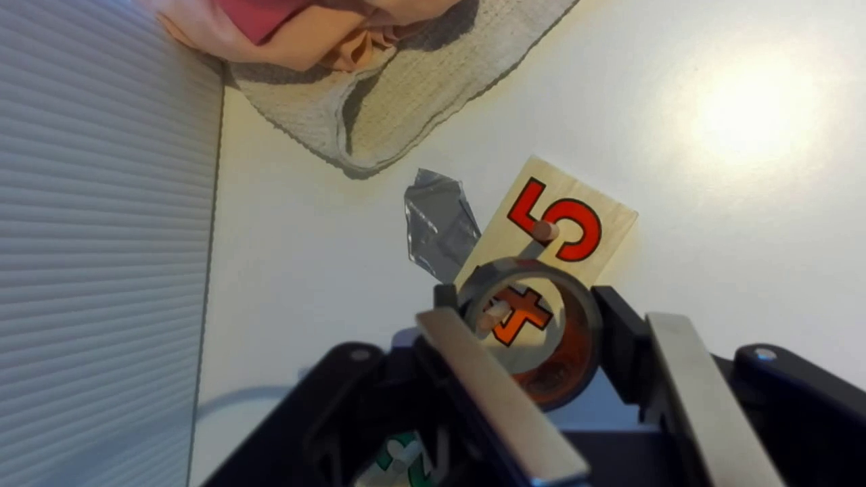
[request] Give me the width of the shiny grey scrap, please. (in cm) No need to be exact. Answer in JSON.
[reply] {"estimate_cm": 4}
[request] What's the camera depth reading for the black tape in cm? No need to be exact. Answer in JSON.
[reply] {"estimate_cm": 16}
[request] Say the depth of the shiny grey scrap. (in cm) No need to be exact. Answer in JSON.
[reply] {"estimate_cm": 25}
